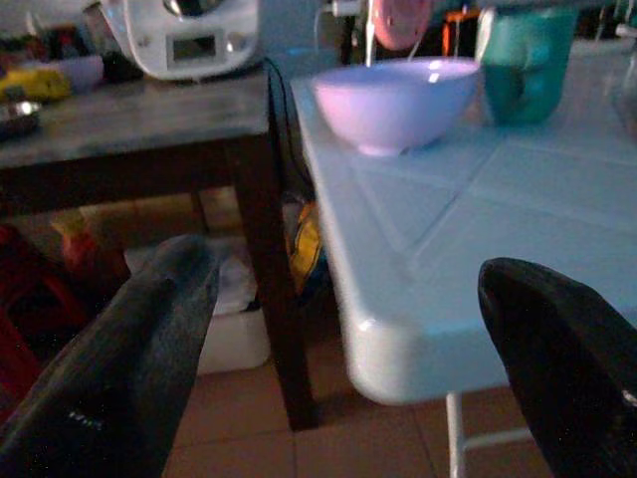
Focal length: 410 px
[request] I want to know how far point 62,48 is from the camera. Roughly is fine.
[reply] about 98 centimetres
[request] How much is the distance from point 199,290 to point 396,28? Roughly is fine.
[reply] about 77 centimetres
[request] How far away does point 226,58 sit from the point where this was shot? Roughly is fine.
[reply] about 82 centimetres
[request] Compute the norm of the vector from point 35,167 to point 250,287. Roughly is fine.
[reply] about 52 centimetres
